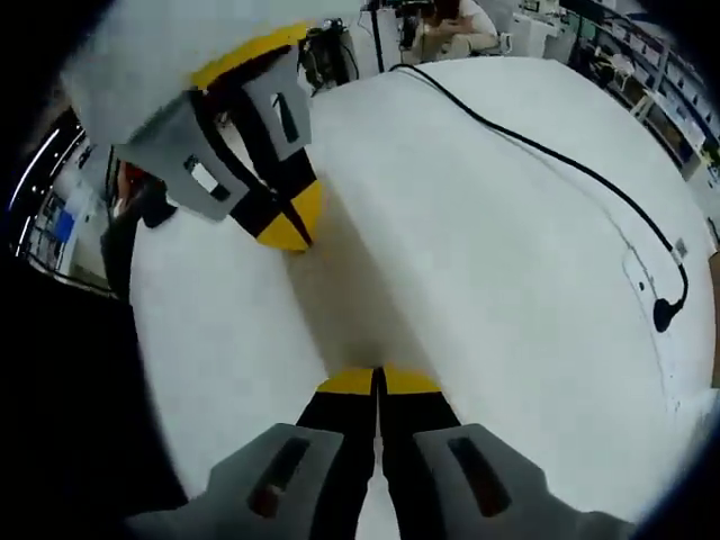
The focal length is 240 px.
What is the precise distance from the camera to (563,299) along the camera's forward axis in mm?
145

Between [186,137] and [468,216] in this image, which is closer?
[186,137]

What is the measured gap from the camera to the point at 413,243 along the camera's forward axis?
17.4cm

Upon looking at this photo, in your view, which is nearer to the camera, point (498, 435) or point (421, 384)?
point (421, 384)

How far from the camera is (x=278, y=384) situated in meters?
0.149

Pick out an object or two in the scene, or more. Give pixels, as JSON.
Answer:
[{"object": "cable", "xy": [545, 151]}]

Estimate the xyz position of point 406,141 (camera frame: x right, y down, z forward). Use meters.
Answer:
(0.034, -0.122, 0.211)

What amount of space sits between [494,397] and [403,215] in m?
0.154

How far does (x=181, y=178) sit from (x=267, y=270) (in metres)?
0.121

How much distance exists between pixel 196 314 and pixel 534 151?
0.385 m

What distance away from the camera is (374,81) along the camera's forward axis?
0.263 m

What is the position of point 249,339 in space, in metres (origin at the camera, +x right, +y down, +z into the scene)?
(-0.096, 0.059, 0.162)

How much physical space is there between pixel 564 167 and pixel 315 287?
0.945 feet

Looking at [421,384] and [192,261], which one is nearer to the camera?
[421,384]

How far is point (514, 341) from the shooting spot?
14.2 cm

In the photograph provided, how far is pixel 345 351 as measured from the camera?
0.153 m

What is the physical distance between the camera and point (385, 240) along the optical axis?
0.178m

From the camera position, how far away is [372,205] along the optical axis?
189mm
